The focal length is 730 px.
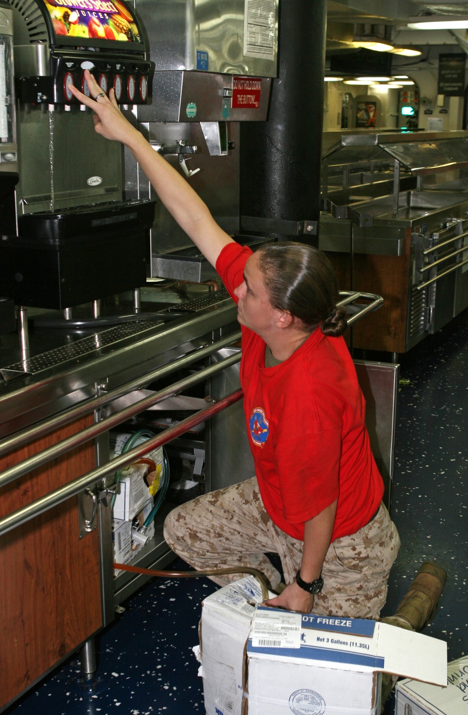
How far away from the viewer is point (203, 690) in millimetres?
1748

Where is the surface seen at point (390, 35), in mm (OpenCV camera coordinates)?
(1353, -2782, 6344)

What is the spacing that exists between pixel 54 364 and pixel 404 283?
293 cm

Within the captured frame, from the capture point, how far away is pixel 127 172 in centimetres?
240

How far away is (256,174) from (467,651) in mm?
1926

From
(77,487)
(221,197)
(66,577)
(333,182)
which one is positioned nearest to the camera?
(77,487)

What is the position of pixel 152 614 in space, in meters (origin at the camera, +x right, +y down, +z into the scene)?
(-0.25, 0.78, 2.23)

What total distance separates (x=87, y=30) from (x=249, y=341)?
885mm

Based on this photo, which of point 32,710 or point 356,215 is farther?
point 356,215

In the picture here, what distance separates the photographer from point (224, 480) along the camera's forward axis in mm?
2424

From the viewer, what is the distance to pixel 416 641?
4.59 ft

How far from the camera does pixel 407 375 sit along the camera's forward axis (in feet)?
14.5

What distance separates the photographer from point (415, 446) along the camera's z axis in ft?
11.1

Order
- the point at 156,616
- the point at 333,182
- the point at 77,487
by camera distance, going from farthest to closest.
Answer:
1. the point at 333,182
2. the point at 156,616
3. the point at 77,487

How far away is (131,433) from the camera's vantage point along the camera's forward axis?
7.61 ft

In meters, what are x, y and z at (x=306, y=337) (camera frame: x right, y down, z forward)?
(0.16, -0.04, 1.64)

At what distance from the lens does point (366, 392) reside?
240 centimetres

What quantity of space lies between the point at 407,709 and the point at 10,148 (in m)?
1.55

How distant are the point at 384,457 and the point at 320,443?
993mm

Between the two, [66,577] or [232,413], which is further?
[232,413]

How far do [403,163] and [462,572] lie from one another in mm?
2659

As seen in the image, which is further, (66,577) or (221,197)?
(221,197)

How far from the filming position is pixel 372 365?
237cm
